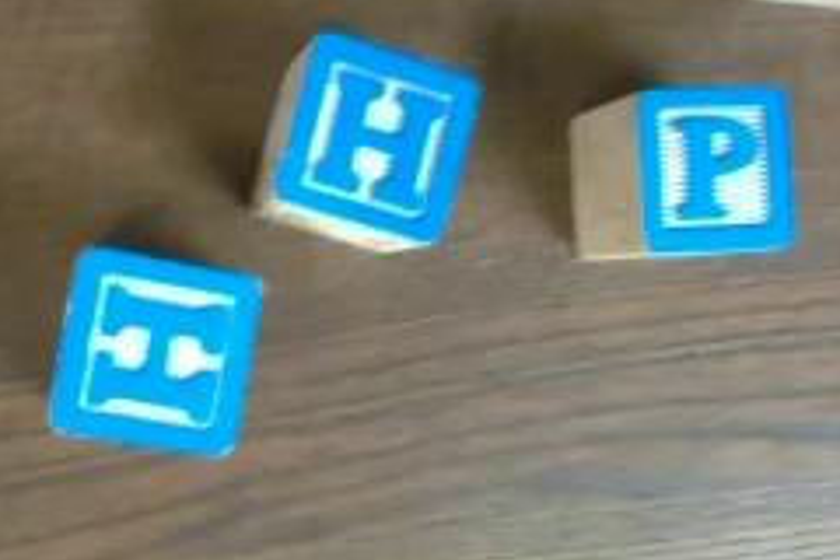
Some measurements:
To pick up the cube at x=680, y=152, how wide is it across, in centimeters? 4.1 centimeters.
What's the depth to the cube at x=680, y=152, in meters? 0.208 meters.
